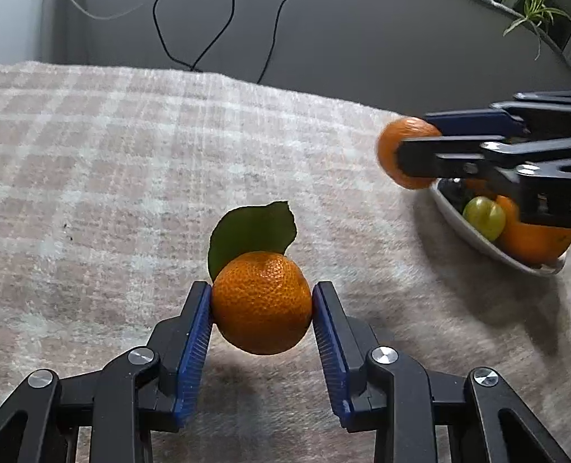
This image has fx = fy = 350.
Q: Tell me how much more distant the point at (149, 1) is than the point at (73, 190). (Unit: inches) No need to be exact.
A: 10 inches
Q: What is the true 3D distance from the point at (330, 256) to the point at (231, 20), in inches? No need to be exact.
A: 18 inches
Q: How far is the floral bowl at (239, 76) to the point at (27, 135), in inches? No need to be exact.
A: I don't see the floral bowl anywhere in the frame.
Q: At which pixel can you see the leafy mandarin, and how far away, in inches?
A: (262, 304), 4 inches
